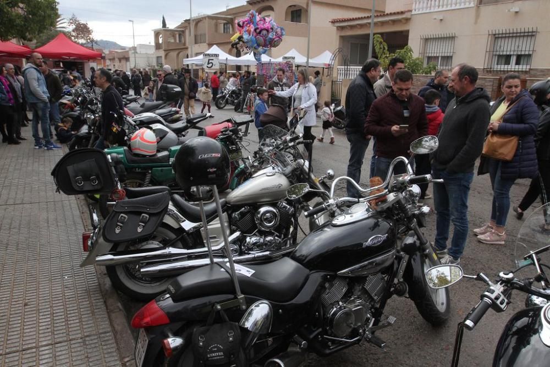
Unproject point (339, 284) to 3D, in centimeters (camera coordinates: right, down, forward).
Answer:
(41, 64, 254)

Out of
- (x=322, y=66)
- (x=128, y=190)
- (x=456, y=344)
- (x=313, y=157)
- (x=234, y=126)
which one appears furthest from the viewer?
(x=322, y=66)

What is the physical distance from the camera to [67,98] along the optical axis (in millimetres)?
13008

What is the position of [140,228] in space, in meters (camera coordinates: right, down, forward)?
(-1.10, 0.36, 3.27)

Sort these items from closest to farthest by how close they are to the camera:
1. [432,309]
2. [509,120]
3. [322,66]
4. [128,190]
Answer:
[432,309], [128,190], [509,120], [322,66]

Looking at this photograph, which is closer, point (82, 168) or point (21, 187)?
point (82, 168)

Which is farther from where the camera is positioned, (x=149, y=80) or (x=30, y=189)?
(x=149, y=80)

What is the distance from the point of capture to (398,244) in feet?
9.78

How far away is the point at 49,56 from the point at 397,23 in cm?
1646

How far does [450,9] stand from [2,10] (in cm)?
1575

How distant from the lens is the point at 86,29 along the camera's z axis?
6725 cm

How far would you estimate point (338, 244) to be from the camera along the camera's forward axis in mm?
2459

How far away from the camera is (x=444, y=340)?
309cm

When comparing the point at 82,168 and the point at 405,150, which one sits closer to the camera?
the point at 82,168

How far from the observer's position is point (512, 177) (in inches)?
178

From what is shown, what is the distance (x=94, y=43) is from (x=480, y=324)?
79.3 meters

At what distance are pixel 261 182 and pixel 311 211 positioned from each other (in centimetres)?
107

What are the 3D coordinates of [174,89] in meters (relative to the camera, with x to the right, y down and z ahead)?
(-2.30, -2.13, 9.15)

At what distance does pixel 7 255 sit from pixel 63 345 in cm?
189

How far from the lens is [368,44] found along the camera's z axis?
76.8 feet

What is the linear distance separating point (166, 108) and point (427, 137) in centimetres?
768

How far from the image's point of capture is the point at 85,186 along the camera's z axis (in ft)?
11.0

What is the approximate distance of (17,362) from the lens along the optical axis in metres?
2.73
